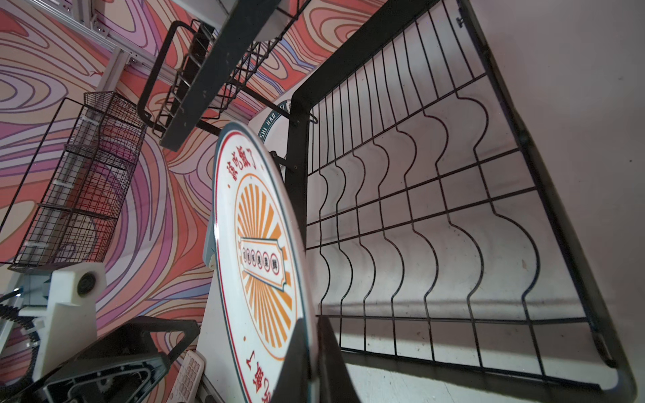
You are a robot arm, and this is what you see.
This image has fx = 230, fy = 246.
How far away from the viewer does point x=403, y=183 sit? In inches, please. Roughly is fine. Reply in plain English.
Point x=403, y=183 has a depth from the camera of 10 inches.
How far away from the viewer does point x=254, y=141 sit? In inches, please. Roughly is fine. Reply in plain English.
Point x=254, y=141 has a depth from the camera of 4 inches.
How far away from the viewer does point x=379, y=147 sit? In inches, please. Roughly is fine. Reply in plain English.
Point x=379, y=147 has a depth from the camera of 12 inches.
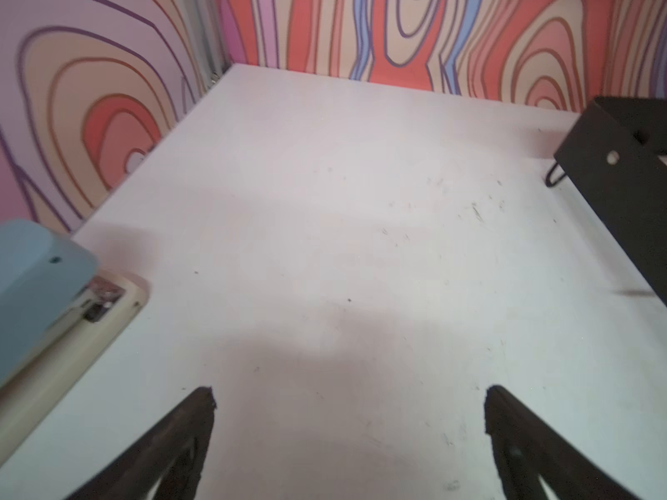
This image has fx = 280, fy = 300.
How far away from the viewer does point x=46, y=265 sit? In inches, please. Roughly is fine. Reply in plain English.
Point x=46, y=265 has a depth from the camera of 5 inches.
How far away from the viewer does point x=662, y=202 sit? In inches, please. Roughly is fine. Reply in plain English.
Point x=662, y=202 has a depth from the camera of 6 inches.
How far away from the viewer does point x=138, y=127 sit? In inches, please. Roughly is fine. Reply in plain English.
Point x=138, y=127 has a depth from the camera of 13 inches.
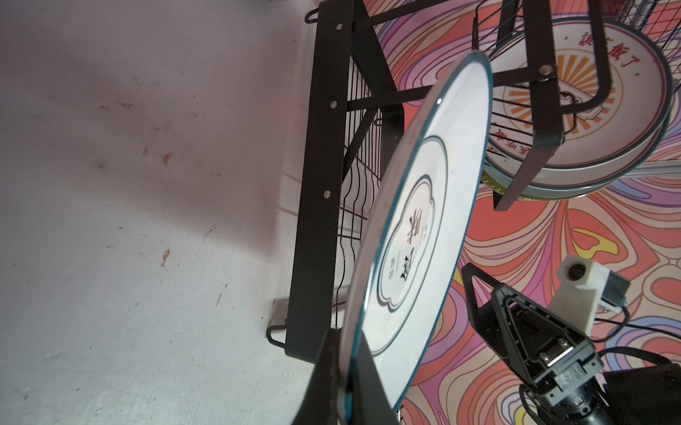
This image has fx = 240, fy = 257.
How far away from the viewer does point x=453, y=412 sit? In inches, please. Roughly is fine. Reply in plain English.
Point x=453, y=412 has a depth from the camera of 28 inches.
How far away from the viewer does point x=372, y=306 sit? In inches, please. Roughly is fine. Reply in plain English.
Point x=372, y=306 has a depth from the camera of 5 inches.
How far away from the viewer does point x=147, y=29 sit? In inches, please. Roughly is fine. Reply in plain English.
Point x=147, y=29 has a depth from the camera of 6 inches.
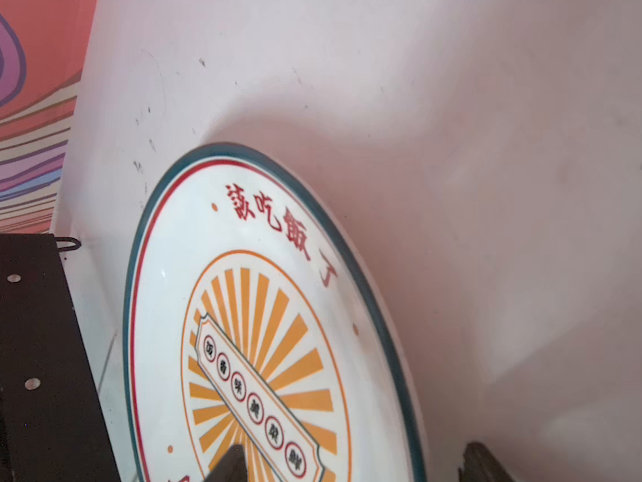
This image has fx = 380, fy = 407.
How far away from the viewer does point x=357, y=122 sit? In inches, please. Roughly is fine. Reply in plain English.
Point x=357, y=122 has a depth from the camera of 5 inches.
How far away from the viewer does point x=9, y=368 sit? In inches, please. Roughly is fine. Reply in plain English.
Point x=9, y=368 has a depth from the camera of 11 inches.
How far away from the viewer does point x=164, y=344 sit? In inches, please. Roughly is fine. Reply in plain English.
Point x=164, y=344 has a depth from the camera of 9 inches.
